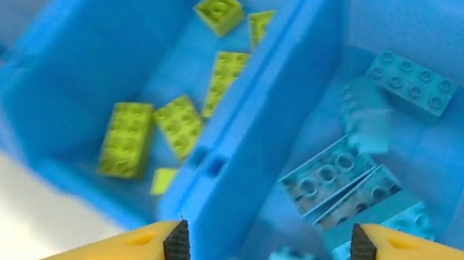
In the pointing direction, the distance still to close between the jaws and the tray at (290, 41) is 137 millimetres.
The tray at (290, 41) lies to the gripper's right.
